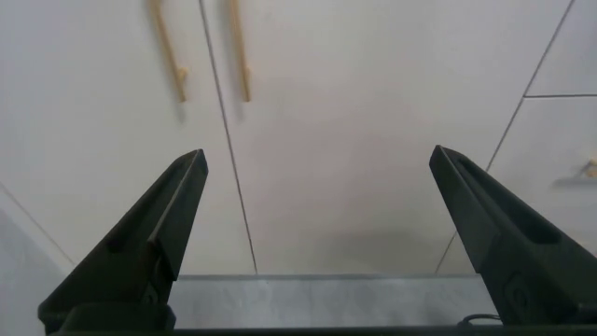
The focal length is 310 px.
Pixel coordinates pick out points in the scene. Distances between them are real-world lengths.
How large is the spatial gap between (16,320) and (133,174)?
397mm

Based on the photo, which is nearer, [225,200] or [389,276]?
[225,200]

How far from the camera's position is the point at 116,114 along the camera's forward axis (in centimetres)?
41.3

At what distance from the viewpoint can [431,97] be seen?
0.401 metres

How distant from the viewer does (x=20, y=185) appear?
49.6 cm

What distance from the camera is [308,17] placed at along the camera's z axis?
33.2 cm

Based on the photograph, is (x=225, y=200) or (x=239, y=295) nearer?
(x=225, y=200)

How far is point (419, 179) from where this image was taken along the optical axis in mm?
502

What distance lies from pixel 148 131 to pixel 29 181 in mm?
248

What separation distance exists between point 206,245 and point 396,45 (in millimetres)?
502

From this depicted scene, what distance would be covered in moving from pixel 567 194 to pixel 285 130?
0.522 m

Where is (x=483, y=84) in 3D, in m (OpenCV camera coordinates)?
(0.241, -0.112, 0.390)

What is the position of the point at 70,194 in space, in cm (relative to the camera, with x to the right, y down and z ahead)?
(-38.9, 4.1, 51.4)

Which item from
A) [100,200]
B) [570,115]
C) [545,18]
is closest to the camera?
[545,18]

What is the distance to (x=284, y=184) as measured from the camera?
1.658 feet

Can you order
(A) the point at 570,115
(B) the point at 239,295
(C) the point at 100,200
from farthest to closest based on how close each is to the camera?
(B) the point at 239,295
(C) the point at 100,200
(A) the point at 570,115

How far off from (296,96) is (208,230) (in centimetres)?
33.1

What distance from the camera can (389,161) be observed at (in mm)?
473

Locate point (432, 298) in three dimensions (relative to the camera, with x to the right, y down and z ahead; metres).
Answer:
(0.344, 0.326, 0.769)

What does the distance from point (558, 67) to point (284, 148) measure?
0.371 metres

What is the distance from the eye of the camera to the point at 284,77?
379 millimetres

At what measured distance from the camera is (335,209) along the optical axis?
0.549 meters

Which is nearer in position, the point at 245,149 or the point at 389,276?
the point at 245,149
